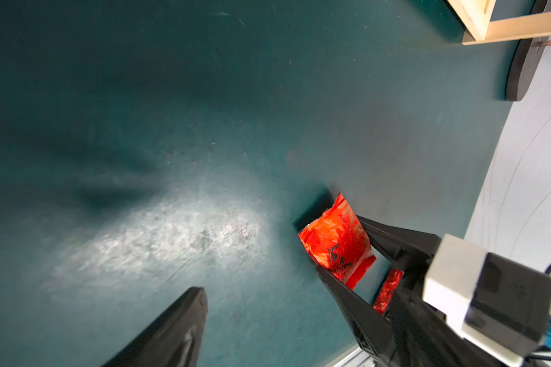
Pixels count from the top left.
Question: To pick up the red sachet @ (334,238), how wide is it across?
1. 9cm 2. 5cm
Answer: 2

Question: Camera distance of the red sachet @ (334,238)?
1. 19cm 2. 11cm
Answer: 1

